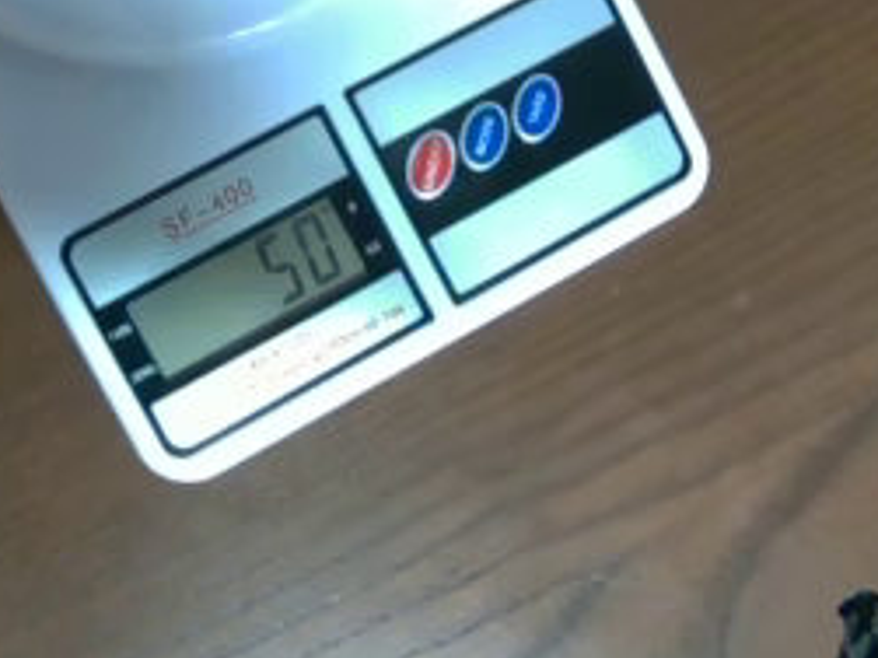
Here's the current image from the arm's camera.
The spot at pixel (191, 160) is 2.2 centimeters above the table.
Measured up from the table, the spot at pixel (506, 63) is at 2.0 centimeters.
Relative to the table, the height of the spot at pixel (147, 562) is 0.0 centimeters.
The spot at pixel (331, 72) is 2.2 centimeters above the table.
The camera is 27.2 centimeters above the table.
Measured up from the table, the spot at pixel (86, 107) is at 2.3 centimeters.
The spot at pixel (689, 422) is 0.0 centimeters above the table.
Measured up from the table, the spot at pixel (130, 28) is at 3.7 centimeters.
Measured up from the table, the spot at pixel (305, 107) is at 2.1 centimeters.
